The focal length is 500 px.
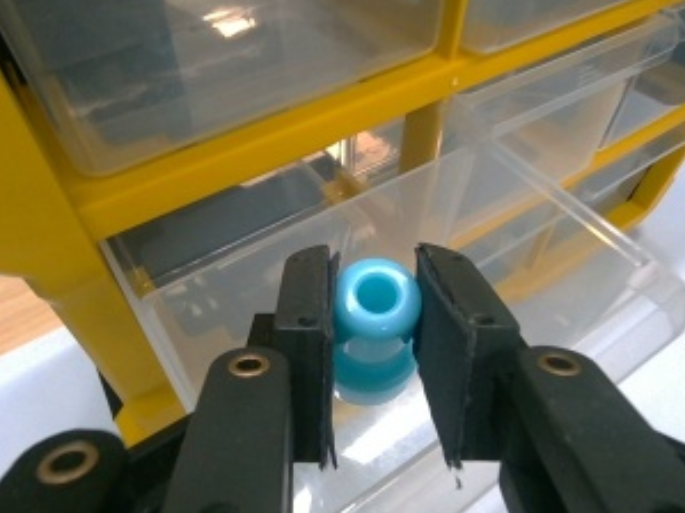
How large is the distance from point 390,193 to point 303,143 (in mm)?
31

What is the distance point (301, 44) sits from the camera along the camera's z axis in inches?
5.04

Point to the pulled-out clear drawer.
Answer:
(571,269)

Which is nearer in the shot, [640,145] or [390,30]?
[390,30]

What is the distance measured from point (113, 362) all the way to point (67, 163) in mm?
62

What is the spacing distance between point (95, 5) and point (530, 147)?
0.18 meters

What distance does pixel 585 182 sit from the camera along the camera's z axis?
286mm

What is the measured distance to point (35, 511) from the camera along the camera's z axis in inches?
1.92

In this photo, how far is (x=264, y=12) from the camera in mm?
117

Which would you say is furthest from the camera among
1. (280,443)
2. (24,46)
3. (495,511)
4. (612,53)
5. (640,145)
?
(640,145)

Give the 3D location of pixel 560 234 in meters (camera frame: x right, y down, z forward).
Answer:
(0.065, -0.007, 0.151)

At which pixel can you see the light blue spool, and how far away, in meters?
(374,328), 0.089 meters

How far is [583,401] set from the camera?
63 millimetres

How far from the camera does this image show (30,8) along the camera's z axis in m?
0.09

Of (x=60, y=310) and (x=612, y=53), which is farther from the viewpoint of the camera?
(x=612, y=53)

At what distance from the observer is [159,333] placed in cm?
11.9

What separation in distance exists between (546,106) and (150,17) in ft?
0.46

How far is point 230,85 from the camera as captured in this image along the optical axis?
0.403 feet

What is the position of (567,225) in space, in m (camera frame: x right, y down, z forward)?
(0.066, -0.009, 0.148)
